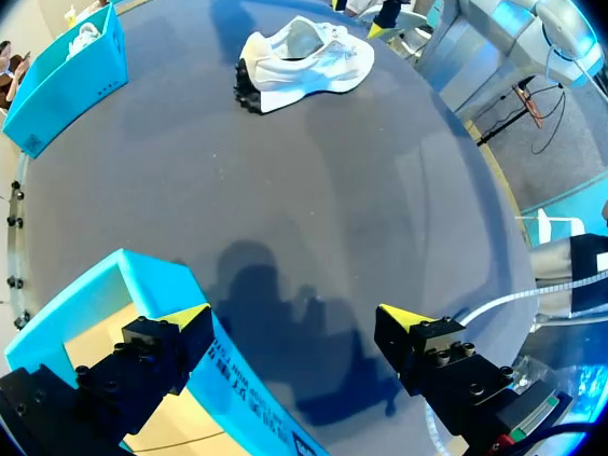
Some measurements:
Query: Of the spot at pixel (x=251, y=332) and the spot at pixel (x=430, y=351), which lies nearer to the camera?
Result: spot at pixel (x=430, y=351)
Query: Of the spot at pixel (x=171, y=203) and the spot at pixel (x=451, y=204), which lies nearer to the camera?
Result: spot at pixel (x=171, y=203)
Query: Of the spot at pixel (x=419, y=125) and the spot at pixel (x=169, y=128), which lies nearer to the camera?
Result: spot at pixel (x=169, y=128)
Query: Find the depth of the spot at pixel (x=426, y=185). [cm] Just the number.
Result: 34.5
